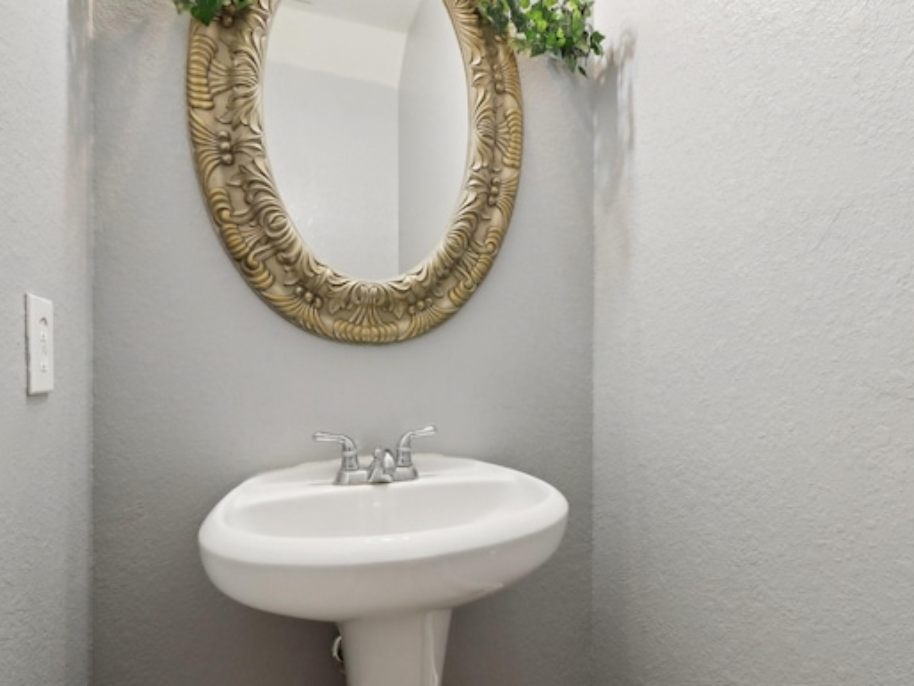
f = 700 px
**Estimate the camera's range to the white light switch plate. Report lengths in centimetres.**
About 89.6 cm from the camera.

**What depth does the camera see the white sink basin at in centimetres?**
Depth: 87.1 cm.

**How long would the white sink basin be if I held it up to a ruler in centimetres?**
Probably 48.4 cm.

**What does the white light switch plate measure lengthwise in centimetres?**
around 12.3 cm

